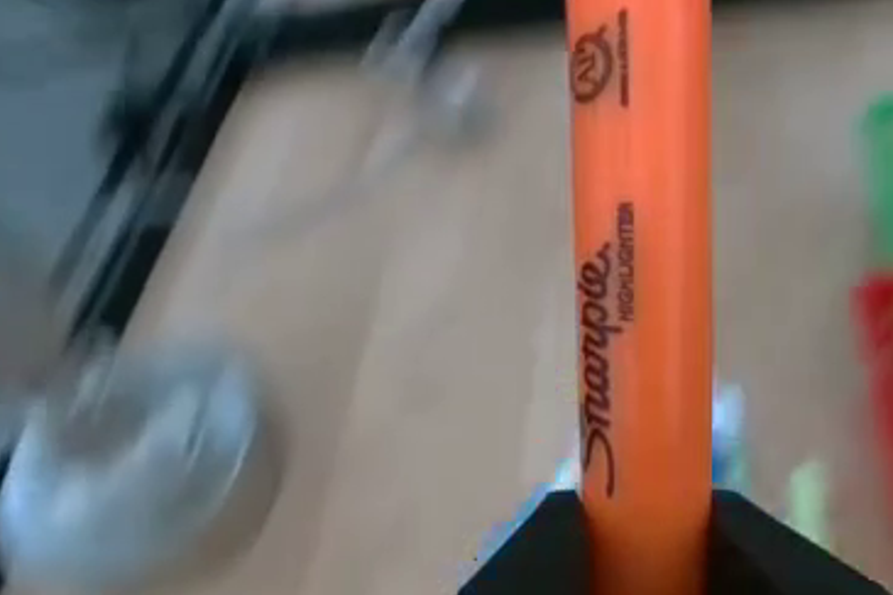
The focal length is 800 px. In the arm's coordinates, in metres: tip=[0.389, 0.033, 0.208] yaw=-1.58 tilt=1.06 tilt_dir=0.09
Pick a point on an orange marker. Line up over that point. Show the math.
Orange marker: pixel (634, 277)
Spot straight below the gripper: (635, 520)
Gap right in the image ≈ 0.004 m
Gap up in the image ≈ 0.013 m
Image right, in the arm's axes = (cos(yaw), sin(yaw)) = (cos(-1.58), sin(-1.58)) = (-0.009, -1.000)
Image up, in the arm's axes = (-sin(yaw), cos(yaw)) = (1.000, -0.009)
Move = gap right × image right + gap up × image up = 0.004 × (-0.009, -1.000) + 0.013 × (1.000, -0.009) = (0.013, -0.004) m
Goal = tip + move = (0.389, 0.033) + (0.013, -0.004) = (0.402, 0.029) m
Distance to move = √(0.013² + (-0.004)²) = 0.014 m
Lined up before moving (within 0.02 m)? 0.014 < 0.02, so yes
